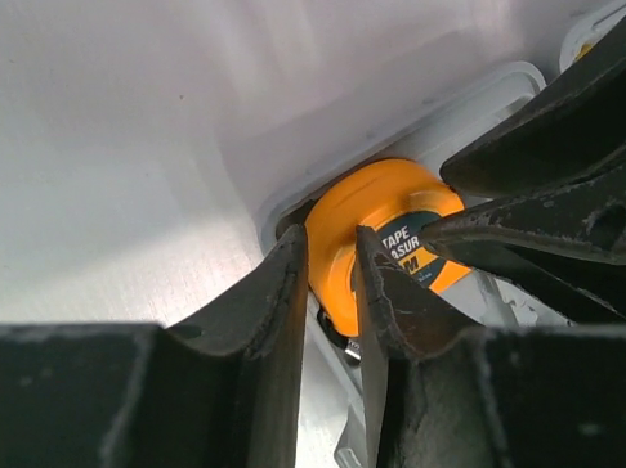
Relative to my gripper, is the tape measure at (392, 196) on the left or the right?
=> From the hand's current position, the tape measure at (392, 196) is to the right.
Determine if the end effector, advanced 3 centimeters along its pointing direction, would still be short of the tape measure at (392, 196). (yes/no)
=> No
